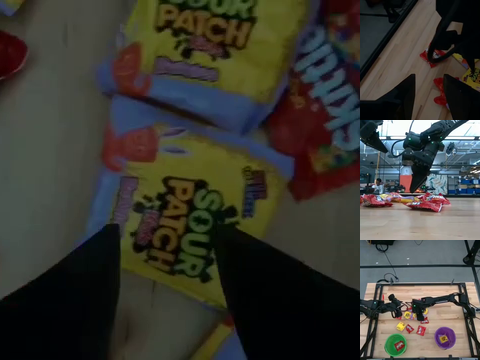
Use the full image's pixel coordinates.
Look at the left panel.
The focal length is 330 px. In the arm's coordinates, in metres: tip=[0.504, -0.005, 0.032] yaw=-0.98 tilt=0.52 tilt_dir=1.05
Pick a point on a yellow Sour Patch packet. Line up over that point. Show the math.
Yellow Sour Patch packet: pixel (193, 216)
Going straight down, the gripper lands at: (178, 234)
Error right in the picture ≈ 0.006 m
Error up in the picture ≈ 0.007 m
Picture right, in the arm's axes = (cos(yaw), sin(yaw)) = (cos(-0.98), sin(-0.98)) = (0.557, -0.830)
Picture up, in the arm's axes = (-sin(yaw), cos(yaw)) = (0.830, 0.557)
Move = error right × picture right + error up × picture up = 0.006 × (0.557, -0.830) + 0.007 × (0.830, 0.557) = (0.009, -0.001) m
Target = tip + move = (0.504, -0.005) + (0.009, -0.001) = (0.513, -0.006) m
Distance to move = √(0.009² + (-0.001)²) = 0.009 m
Lined up before the move (within 0.02 m)? 0.009 < 0.02, so yes
